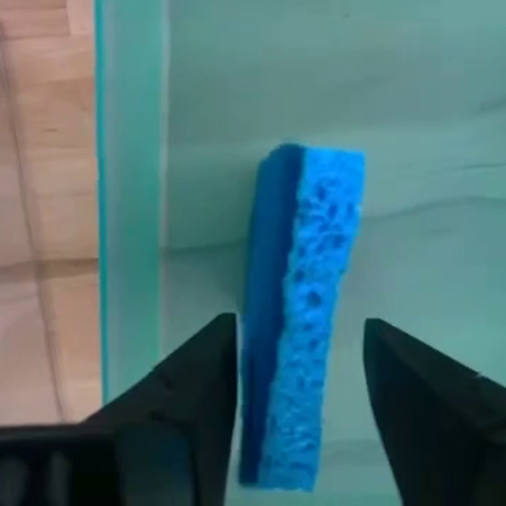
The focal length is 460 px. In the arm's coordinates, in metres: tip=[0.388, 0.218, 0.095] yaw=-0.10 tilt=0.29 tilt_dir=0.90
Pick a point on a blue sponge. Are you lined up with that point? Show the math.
Blue sponge: pixel (297, 309)
Where the gripper would land: (307, 336)
Offset right in the image ≈ -0.008 m
Offset up in the image ≈ 0.012 m
Image right, in the arm's axes = (cos(yaw), sin(yaw)) = (cos(-0.10), sin(-0.10)) = (0.995, -0.100)
Image up, in the arm's axes = (-sin(yaw), cos(yaw)) = (0.100, 0.995)
Move = offset right × image right + offset up × image up = -0.008 × (0.995, -0.100) + 0.012 × (0.100, 0.995) = (-0.007, 0.013) m
Target = tip + move = (0.388, 0.218) + (-0.007, 0.013) = (0.381, 0.231) m
Length of the move = √((-0.007)² + 0.013²) = 0.015 m
Lined up (within 0.02 m)? 0.015 < 0.02, so yes
